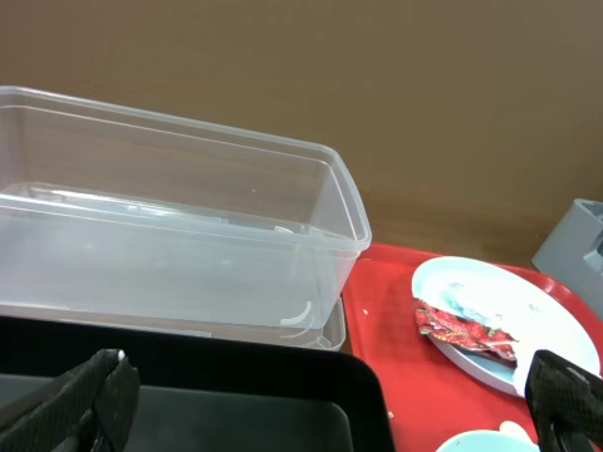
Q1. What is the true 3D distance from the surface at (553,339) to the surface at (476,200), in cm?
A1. 32.6 centimetres

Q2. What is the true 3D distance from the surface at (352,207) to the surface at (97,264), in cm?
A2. 18.6 centimetres

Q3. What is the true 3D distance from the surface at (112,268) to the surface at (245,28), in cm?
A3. 36.6 centimetres

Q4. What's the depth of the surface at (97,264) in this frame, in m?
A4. 0.278 metres

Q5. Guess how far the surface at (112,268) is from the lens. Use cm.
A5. 28.2 centimetres

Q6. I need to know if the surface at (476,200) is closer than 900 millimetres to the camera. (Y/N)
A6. Y

